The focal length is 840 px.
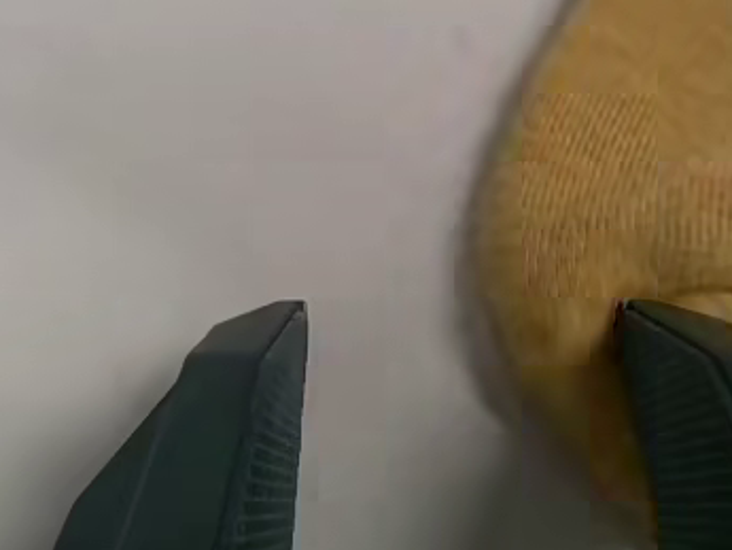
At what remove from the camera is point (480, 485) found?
99 mm

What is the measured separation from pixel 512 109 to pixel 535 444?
0.048 metres

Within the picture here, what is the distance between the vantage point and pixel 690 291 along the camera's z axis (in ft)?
0.332

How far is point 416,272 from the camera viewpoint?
10.9cm

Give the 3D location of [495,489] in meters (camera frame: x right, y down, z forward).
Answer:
(0.015, 0.025, 0.099)

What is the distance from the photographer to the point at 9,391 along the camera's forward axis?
0.097 m

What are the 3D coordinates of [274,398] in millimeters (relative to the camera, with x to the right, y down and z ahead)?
(-9, 12, 82)

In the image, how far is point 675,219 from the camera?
0.103 meters

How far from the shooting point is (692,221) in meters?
0.103

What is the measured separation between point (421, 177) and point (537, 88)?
0.023 m

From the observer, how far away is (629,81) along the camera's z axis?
118mm

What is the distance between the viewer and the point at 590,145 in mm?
112

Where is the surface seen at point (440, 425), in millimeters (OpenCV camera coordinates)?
(9, 18, 101)

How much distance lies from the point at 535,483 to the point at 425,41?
66mm

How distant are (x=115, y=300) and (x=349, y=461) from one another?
0.035 meters

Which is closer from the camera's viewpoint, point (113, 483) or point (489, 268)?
point (113, 483)

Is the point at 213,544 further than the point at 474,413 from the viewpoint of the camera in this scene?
No

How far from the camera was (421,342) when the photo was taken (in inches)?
4.15

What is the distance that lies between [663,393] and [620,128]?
44 mm

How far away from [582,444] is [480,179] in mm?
38

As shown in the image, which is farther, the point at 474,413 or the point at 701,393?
the point at 474,413
